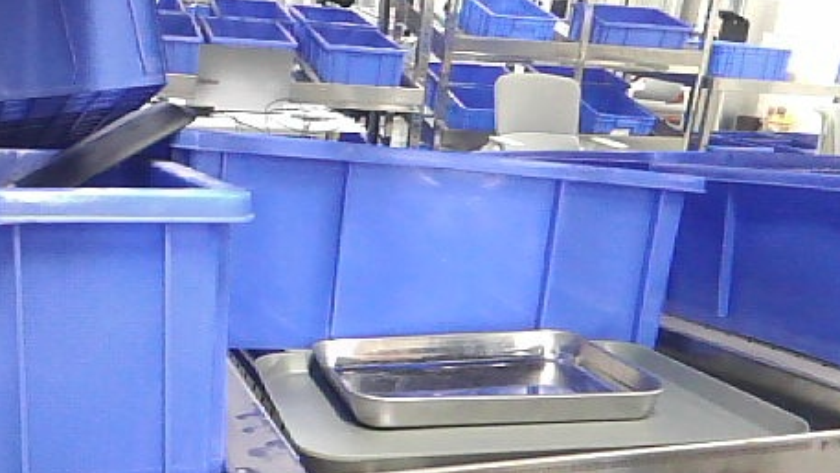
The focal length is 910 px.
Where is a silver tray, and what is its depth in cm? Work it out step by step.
Pixel: (535, 376)
Endpoints: (329, 384), (648, 372)
Size in the image = sqrt((648 - 329)^2 + (384 - 372)^2) = 319 px
True size: about 24.0 cm
Depth = focal length * true size / size in the image = 910 * 24.0 / 319 = 68.5 cm
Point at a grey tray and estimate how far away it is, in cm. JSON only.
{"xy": [699, 409], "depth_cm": 68.5}
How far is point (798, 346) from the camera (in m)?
0.814
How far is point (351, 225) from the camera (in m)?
0.759
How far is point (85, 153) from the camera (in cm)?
65.6
